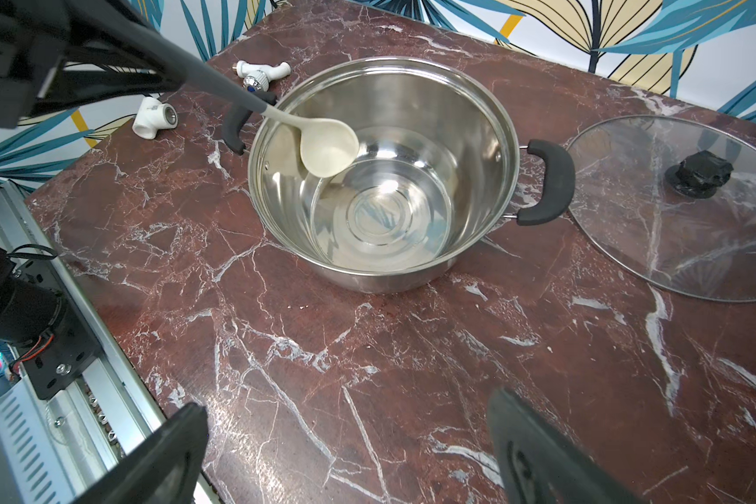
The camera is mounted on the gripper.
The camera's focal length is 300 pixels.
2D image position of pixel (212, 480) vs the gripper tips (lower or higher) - Lower
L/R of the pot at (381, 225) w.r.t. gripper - Right
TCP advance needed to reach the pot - 29 cm
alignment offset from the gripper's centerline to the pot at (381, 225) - Right: 4 cm; down: 7 cm
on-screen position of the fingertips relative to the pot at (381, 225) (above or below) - Below
